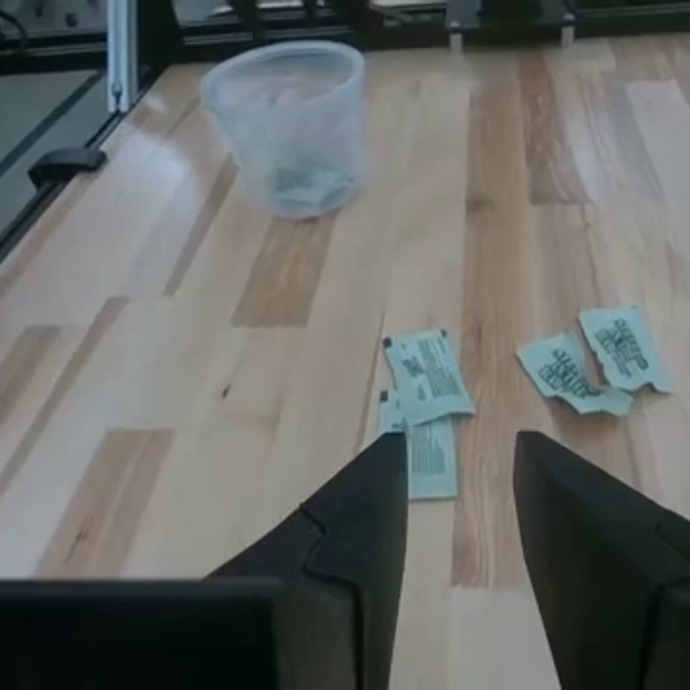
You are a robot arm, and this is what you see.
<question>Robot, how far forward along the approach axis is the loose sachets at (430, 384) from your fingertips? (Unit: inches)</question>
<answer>7.5</answer>
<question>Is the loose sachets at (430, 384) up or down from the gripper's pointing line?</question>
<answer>down</answer>
